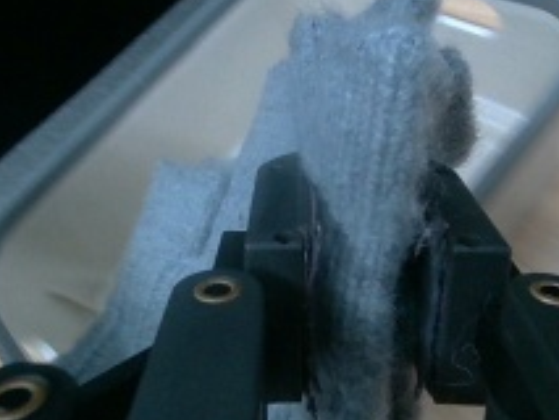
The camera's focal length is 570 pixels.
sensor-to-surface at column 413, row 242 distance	86 millimetres
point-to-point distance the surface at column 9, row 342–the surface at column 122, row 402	214 millimetres
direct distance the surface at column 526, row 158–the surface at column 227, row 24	187 millimetres
